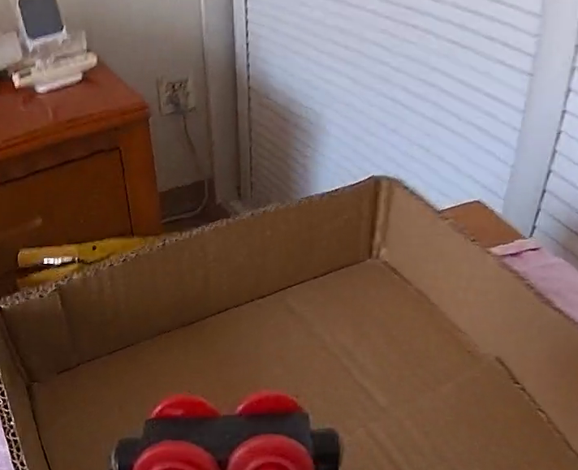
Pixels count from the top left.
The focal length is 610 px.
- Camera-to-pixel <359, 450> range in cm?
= 27.5
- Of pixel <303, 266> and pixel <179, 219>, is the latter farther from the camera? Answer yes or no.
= yes
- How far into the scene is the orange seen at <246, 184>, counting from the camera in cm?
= not in this picture
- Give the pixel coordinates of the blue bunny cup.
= not in view
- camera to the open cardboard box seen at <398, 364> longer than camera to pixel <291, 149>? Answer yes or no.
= no
